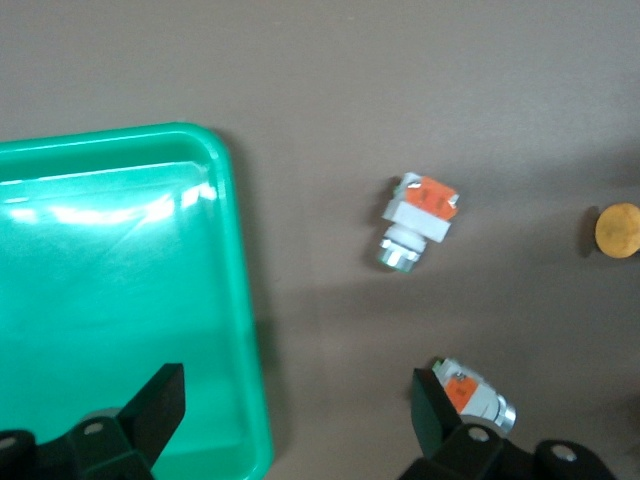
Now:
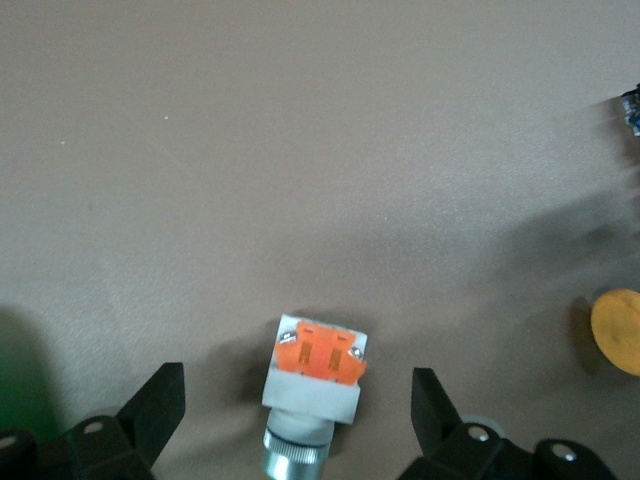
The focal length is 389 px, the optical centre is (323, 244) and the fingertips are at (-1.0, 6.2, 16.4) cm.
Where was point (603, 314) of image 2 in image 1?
[607, 217]
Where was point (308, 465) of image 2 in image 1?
[409, 261]
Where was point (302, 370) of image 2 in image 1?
[419, 205]
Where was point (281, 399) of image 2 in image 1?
[404, 219]
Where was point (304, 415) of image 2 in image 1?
[414, 232]
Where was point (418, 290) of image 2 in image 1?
[492, 177]
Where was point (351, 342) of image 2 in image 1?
[450, 196]
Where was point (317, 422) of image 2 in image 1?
[420, 237]
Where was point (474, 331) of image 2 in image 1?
[520, 212]
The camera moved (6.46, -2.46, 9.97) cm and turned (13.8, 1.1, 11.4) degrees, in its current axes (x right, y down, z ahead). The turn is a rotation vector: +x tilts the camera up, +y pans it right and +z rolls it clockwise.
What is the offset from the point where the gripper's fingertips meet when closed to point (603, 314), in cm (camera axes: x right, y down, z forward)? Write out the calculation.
Match in image 1: (607, 217)
Lens distortion: small
Without the rotation = (607, 217) rotated by (-13.8, -1.1, -11.4) degrees = (593, 256)
Shift in y = 256 - 314 = -58 px
Pixels from centre = 256 - 244 = 12 px
Depth = (focal length * move down - pixels from centre * move ahead) / shift = (389 * (-2.46) - 12 * 9.97) / (-58) = (-956.94 - 119.64) / (-58) = -1076.58 / (-58) = 18.6 cm
Right of the camera ≈ 13.6 cm
Down from the camera ≈ 3.4 cm
Offset = (right, down, depth) - fingertips = (13.6, 3.4, 18.6) - (-1.0, 6.2, 16.4) = (14.6, -2.8, 2.2) cm
Is that point where the fingertips would close? no
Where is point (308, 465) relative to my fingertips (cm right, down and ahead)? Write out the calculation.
Match in image 1: (409, 261)
Lens distortion: small
Without the rotation = (409, 261) rotated by (-13.8, -1.1, -11.4) degrees = (415, 339)
Shift in y = 339 - 465 = -126 px
Pixels from centre = 339 - 244 = 95 px
Depth = (focal length * move down - pixels from centre * move ahead) / shift = (389 * (-2.46) - 95 * 9.97) / (-126) = (-956.94 - 947.15) / (-126) = -1904.09 / (-126) = 15.1 cm
Right of the camera = (x - centre x) * depth / focal length = (308 - 323) * 15.1 / 389 = -0.6 cm
Down from the camera = (y - centre y) * depth / focal length = (465 - 244) * 15.1 / 389 = 8.6 cm
Offset = (right, down, depth) - fingertips = (-0.6, 8.6, 15.1) - (-1.0, 6.2, 16.4) = (0.4, 2.4, -1.3) cm
Is that point where the fingertips would close? no
